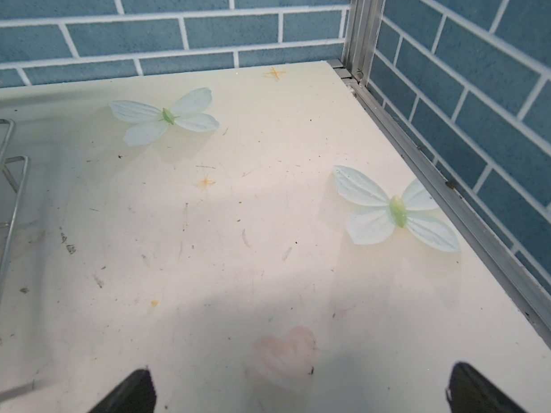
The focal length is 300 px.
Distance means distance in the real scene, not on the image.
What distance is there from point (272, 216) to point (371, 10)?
1.080 ft

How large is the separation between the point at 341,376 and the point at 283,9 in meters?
0.403

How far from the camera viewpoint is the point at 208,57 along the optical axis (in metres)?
0.415

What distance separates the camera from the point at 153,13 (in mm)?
365

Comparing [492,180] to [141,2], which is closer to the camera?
[492,180]

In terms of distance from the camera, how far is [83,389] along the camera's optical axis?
0.532 ft

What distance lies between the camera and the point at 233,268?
8.13 inches

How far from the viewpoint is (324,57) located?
45.5 cm

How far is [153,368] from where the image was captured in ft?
0.550

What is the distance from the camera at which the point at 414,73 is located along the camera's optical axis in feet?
1.166

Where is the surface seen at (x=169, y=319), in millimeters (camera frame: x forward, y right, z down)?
(185, -63, 64)

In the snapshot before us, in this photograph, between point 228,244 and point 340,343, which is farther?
point 228,244

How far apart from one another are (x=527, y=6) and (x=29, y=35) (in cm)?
48.3

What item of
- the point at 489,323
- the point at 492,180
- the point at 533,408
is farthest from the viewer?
the point at 492,180

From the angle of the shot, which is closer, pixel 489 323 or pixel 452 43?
pixel 489 323

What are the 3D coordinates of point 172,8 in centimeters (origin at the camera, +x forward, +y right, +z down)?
(36.7, -12.0, -21.8)

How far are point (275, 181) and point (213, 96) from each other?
0.148 metres

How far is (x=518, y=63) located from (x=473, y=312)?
7.66 inches

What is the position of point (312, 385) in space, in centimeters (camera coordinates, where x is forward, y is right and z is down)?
(16.0, 2.0, 9.0)

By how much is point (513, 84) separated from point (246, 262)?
26.0cm

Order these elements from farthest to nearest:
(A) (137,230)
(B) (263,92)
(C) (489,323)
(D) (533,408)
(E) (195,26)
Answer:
1. (E) (195,26)
2. (B) (263,92)
3. (A) (137,230)
4. (C) (489,323)
5. (D) (533,408)

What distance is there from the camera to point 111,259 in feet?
0.696

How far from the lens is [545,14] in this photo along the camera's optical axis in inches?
8.25
